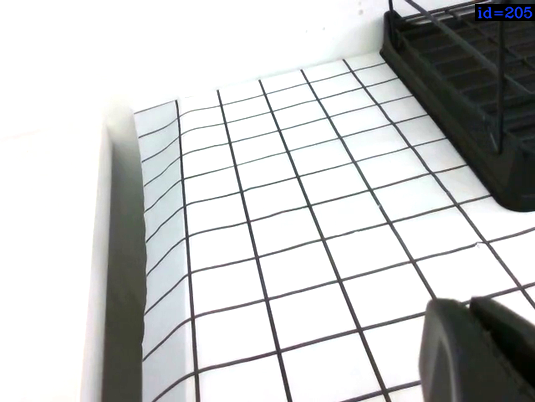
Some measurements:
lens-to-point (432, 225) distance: 14.8 inches
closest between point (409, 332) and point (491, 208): point (409, 332)
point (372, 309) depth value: 12.9 inches
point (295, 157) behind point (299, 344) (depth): 6.3 inches
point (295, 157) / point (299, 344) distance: 8.2 inches
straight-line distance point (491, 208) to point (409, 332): 5.0 inches
